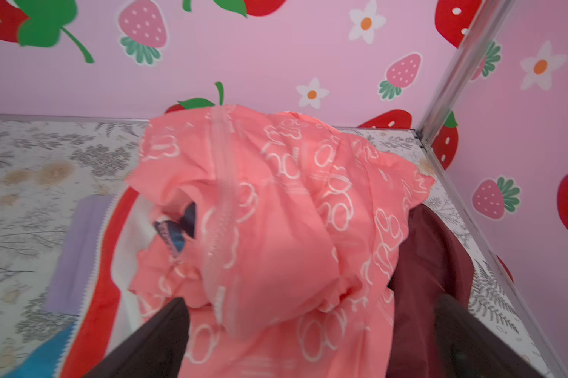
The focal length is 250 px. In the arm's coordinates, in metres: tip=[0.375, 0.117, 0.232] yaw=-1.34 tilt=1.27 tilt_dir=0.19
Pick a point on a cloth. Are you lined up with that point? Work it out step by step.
Cloth: at (279, 276)
Going straight down, the gripper lands at: (288, 373)
Offset right in the image ≈ -0.011 m
Offset up in the image ≈ 0.041 m
Image right, in the arm's axes = (cos(yaw), sin(yaw)) = (cos(-1.34), sin(-1.34)) = (0.229, -0.973)
Image up, in the arm's axes = (-sin(yaw), cos(yaw)) = (0.973, 0.229)
Move = offset right × image right + offset up × image up = -0.011 × (0.229, -0.973) + 0.041 × (0.973, 0.229) = (0.037, 0.020) m
Target = tip + move = (0.375, 0.117) + (0.037, 0.020) = (0.412, 0.137) m
Length of the move = √(0.037² + 0.020²) = 0.042 m
Lined up (within 0.02 m)? 0.042 ≥ 0.02, so no
